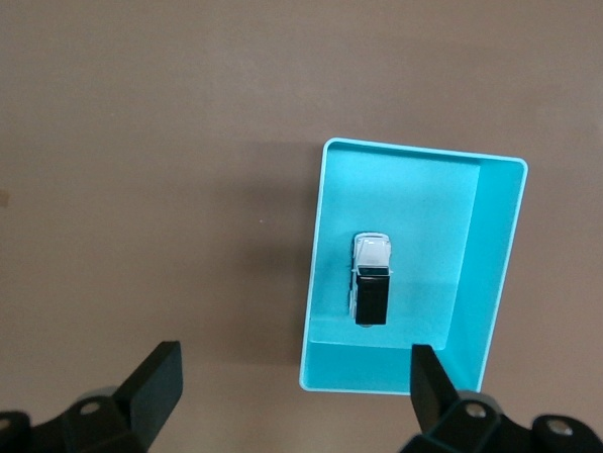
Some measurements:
the turquoise bin at (445, 205) left-right offset = 7.4 inches right.
range to the turquoise bin at (445, 205) = 22.1 inches.
